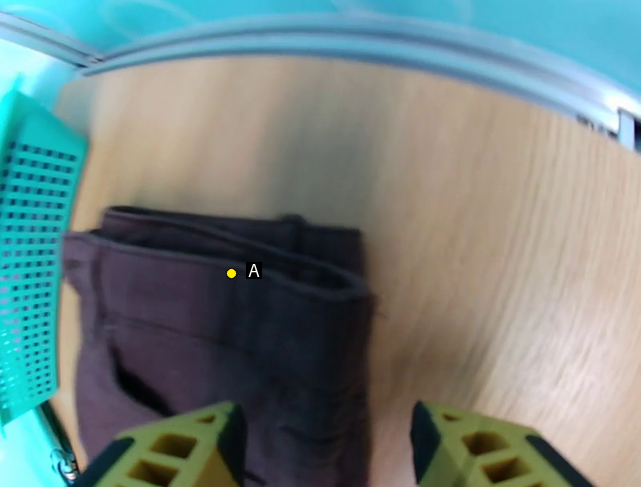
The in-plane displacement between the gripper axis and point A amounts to 35 millimetres left and 29 millimetres up.
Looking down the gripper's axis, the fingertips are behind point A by 35 millimetres.
